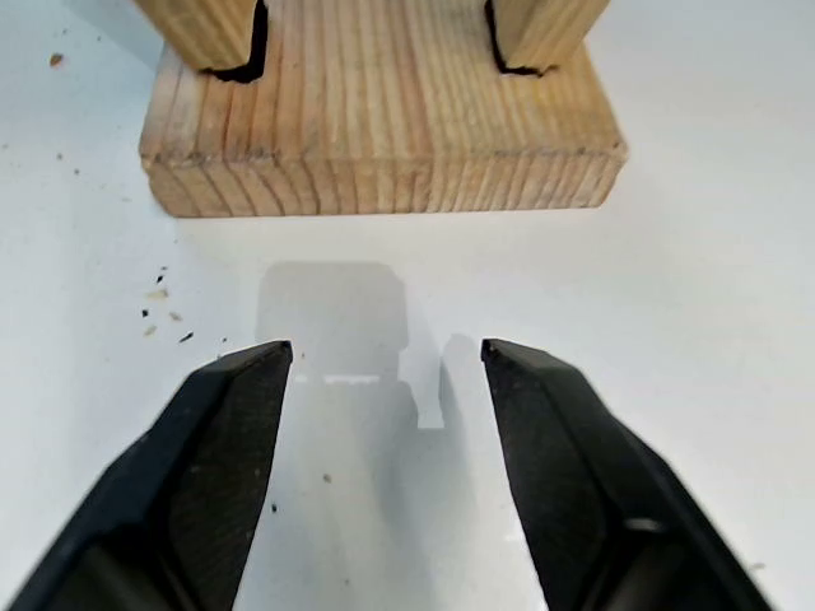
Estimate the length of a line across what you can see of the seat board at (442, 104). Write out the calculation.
Physical span ~ 15.9 cm
Edge pixels: (148, 111), (608, 101)
Apparent span = sqrt((608 - 148)**2 + (111 - 101)**2) = 460 px
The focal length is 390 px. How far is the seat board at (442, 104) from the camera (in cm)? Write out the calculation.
Distance = focal length * physical span / apparent span = 390 * 15.9 / 460 = 13.5 cm
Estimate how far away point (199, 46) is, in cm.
12.1
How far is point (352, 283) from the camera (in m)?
0.135
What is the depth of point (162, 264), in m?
0.133
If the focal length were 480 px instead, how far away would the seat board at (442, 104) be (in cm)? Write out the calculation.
Distance = focal length * physical span / apparent span = 480 * 15.9 / 460 = 16.6 cm
